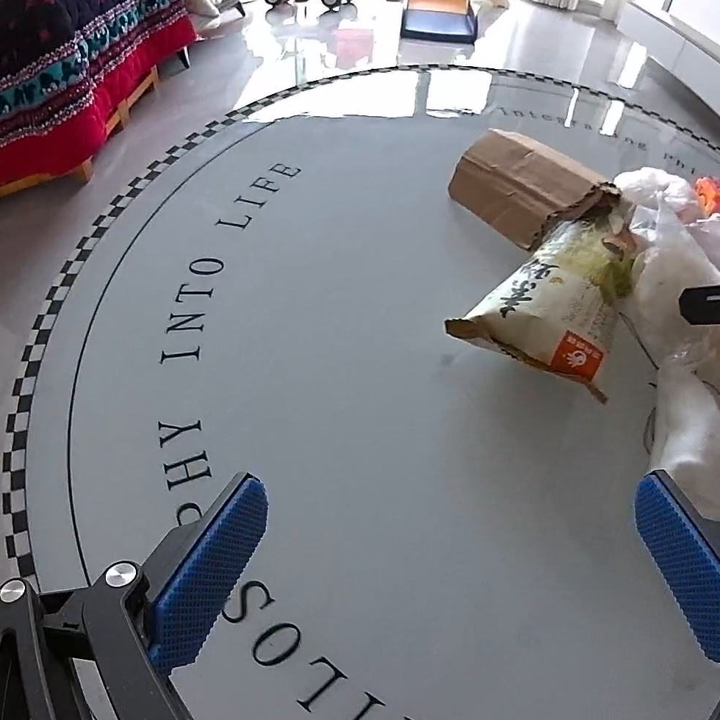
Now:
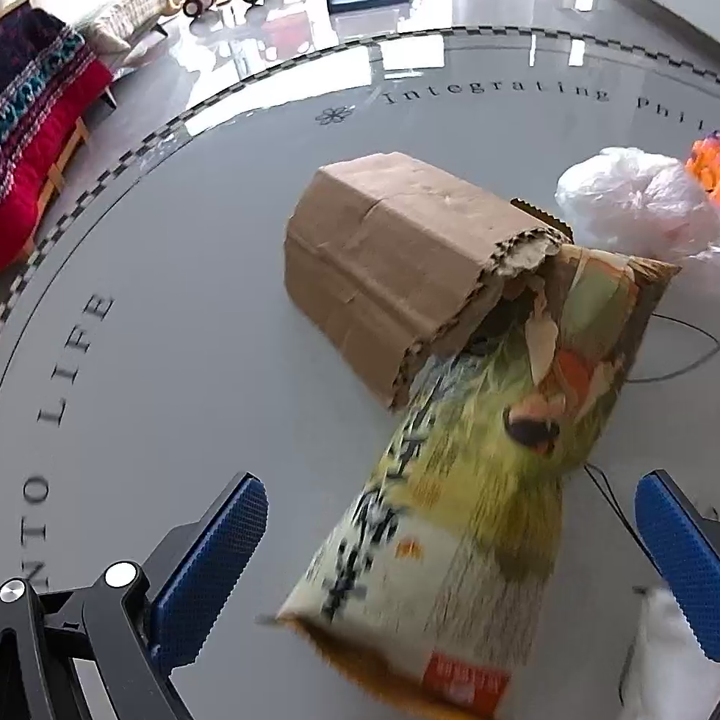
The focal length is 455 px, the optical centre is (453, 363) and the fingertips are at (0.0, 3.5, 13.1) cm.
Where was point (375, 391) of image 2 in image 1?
[518, 242]
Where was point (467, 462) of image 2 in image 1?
[585, 252]
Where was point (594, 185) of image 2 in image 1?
[636, 183]
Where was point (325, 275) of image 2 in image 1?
[493, 181]
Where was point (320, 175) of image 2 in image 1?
[491, 132]
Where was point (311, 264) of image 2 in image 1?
[483, 175]
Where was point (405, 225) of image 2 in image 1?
[549, 162]
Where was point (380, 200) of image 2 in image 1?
[534, 150]
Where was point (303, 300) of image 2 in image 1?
[463, 199]
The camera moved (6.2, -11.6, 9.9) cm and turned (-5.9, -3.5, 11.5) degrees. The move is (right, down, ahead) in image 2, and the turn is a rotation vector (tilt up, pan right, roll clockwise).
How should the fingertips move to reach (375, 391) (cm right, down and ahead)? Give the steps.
In image 1: (518, 242)
Lens distortion: small
With the camera's turn undone = (518, 242) rotated by (5.9, 3.5, -11.5) degrees = (518, 175)
Parallax in y = 175 − 391 = -216 px
Pixels from centre = 175 − 363 = -188 px
Depth = (focal length × move down − pixels from centre × move ahead) / parallax = (455 × (-11.6) − (-188) × 9.9) / (-216) = (-5278 − (-1861.2)) / (-216) = -3416.8 / (-216) = 15.8 cm
Right of the camera = (x − centre x) × depth / focal length = (375 − 453) × 15.8 / 455 = -2.7 cm
Down from the camera = (y − centre y) × depth / focal length = (391 − 363) × 15.8 / 455 = 1.0 cm
From the fingertips = (right, down, depth) − fingertips = (-2.7, 1.0, 15.8) − (0.0, 3.5, 13.1) = (-2.7, -2.5, 2.7) cm
Between the fingers? no
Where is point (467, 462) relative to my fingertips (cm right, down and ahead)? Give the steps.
In image 1: (585, 252)
Lens distortion: small
With the camera's turn undone = (585, 252) rotated by (5.9, 3.5, -11.5) degrees = (590, 170)
Parallax in y = 170 − 462 = -292 px
Pixels from centre = 170 − 363 = -193 px
Depth = (focal length × move down − pixels from centre × move ahead) / parallax = (455 × (-11.6) − (-193) × 9.9) / (-292) = (-5278 − (-1910.7)) / (-292) = -3367.3 / (-292) = 11.5 cm
Right of the camera = (x − centre x) × depth / focal length = (467 − 453) × 11.5 / 455 = 0.4 cm
Down from the camera = (y − centre y) × depth / focal length = (462 − 363) × 11.5 / 455 = 2.5 cm
From the fingertips = (right, down, depth) − fingertips = (0.4, 2.5, 11.5) − (0.0, 3.5, 13.1) = (0.4, -1.0, -1.6) cm
Between the fingers? maybe
